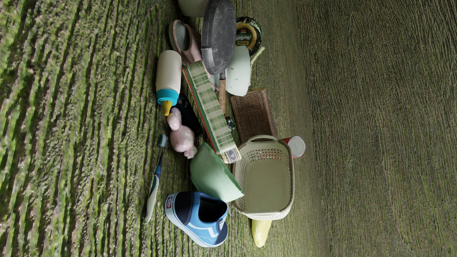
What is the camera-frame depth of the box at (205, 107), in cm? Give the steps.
Opposite edges: (191, 63), (226, 151)
Actual size across the line of sight ≈ 21.2 cm
Apparent size = √((226 − 191)² + (151 − 63)²) = 95 px
Focal length ≈ 330 px
Distance from the camera = focal length × actual size / apparent size = 330 × 21.2 / 95 = 73.6 cm
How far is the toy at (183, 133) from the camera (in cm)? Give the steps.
Opposite edges: (176, 107), (186, 157)
Actual size across the line of sight ≈ 10.8 cm
Apparent size = √((186 − 176)² + (157 − 107)²) = 51 px
Distance from the camera = focal length × actual size / apparent size = 330 × 10.8 / 51 = 69.9 cm
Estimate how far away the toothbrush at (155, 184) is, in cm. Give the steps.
Opposite edges: (164, 134), (146, 223)
Actual size across the line of sight ≈ 17.3 cm
Apparent size = √((164 − 146)² + (223 − 134)²) = 91 px
Distance from the camera = focal length × actual size / apparent size = 330 × 17.3 / 91 = 62.7 cm
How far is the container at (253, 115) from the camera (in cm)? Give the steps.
Opposite edges: (263, 87), (275, 137)
Actual size across the line of sight ≈ 17.6 cm
Apparent size = √((275 − 263)² + (137 − 87)²) = 51 px
Distance from the camera = focal length × actual size / apparent size = 330 × 17.6 / 51 = 113.9 cm
